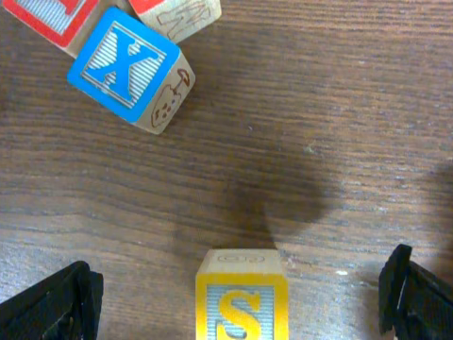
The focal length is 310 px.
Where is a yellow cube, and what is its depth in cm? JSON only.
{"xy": [241, 278], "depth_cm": 10.1}
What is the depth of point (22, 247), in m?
0.141
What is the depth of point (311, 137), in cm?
13.2
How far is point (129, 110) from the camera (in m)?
0.105
